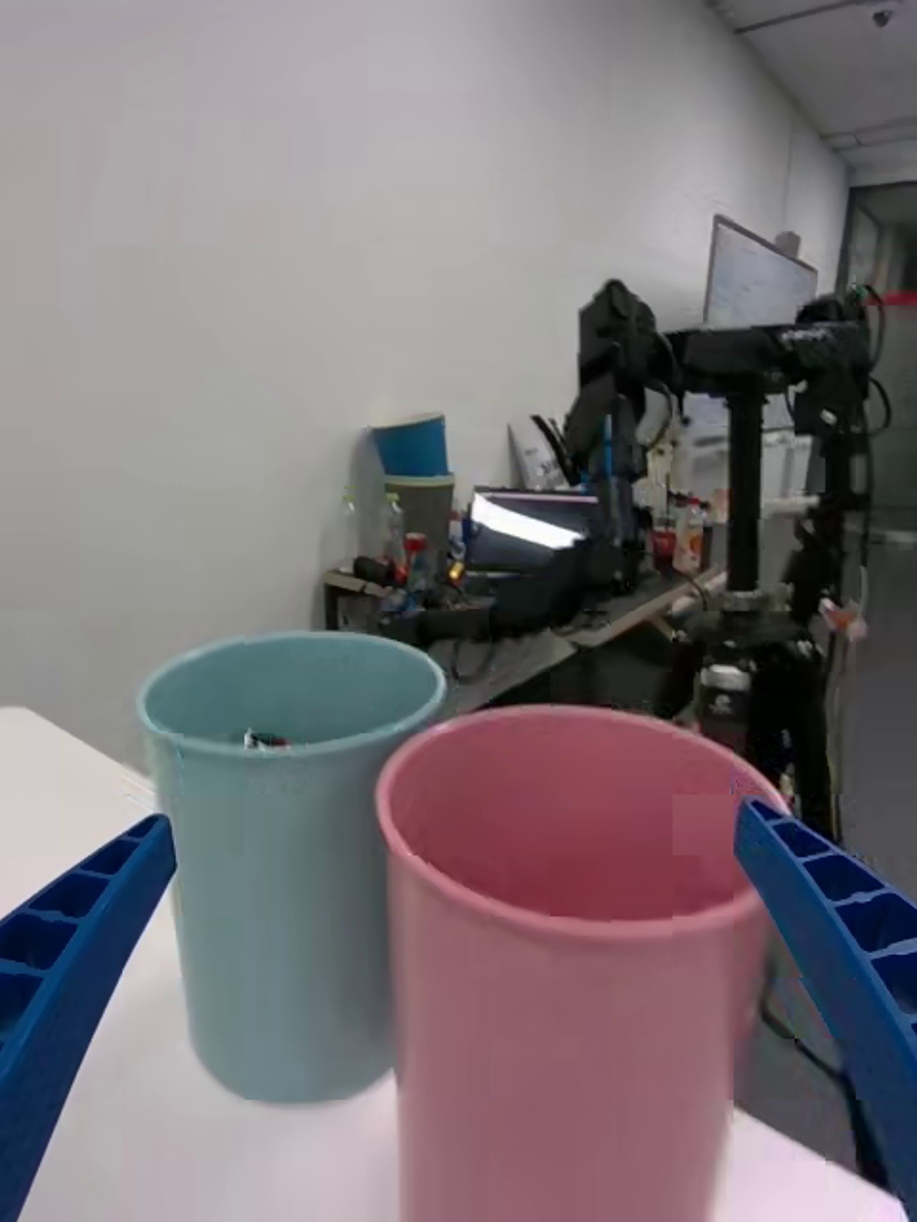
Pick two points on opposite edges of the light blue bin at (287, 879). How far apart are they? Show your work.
Real span ≈ 26.7 cm
Edges: (291, 632), (291, 1102)
Span in the image = 1102 - 632 = 470 px
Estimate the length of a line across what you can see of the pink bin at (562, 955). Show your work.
Real span ≈ 13.5 cm
Edges: (394, 964), (763, 964)
Span in the image = 763 - 394 = 369 px
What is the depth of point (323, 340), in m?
1.82
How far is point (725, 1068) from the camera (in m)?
0.27
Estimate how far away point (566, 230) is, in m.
2.60
